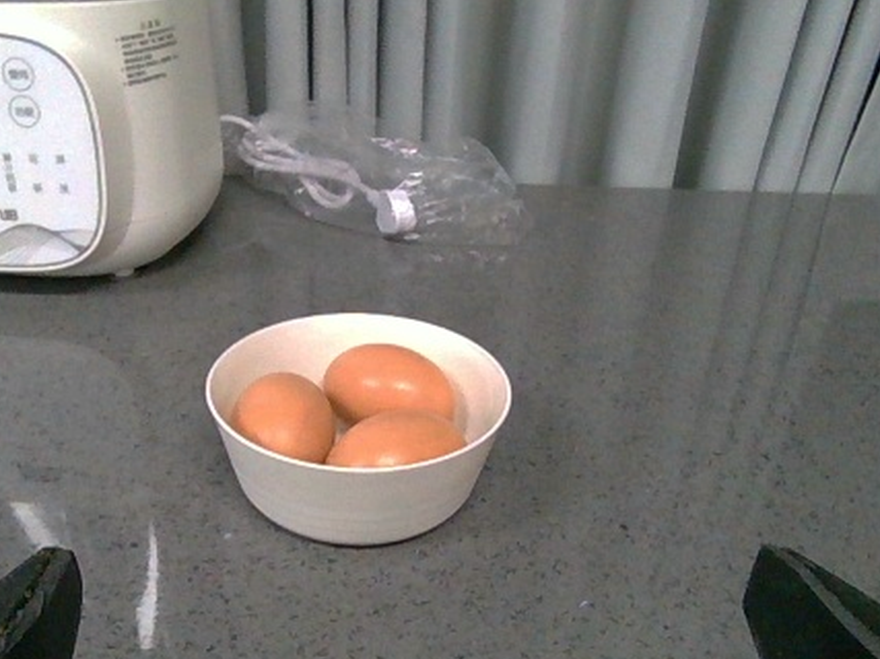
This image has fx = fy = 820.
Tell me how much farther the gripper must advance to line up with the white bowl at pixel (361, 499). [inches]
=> About 5.9in.
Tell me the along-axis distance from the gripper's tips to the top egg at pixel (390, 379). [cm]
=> About 22.1cm.
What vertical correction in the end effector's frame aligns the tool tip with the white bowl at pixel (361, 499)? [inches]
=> Down: 4.2in.
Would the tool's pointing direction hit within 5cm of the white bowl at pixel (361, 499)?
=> No.
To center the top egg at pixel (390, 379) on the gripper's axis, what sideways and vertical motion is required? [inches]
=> Right: 0.6in; down: 3.9in.
